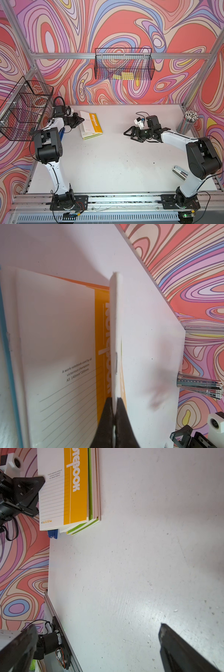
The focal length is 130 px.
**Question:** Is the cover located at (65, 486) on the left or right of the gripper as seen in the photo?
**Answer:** left

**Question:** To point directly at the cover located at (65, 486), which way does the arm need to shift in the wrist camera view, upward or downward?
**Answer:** up

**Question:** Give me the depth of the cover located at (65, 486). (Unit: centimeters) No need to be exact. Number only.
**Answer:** 30

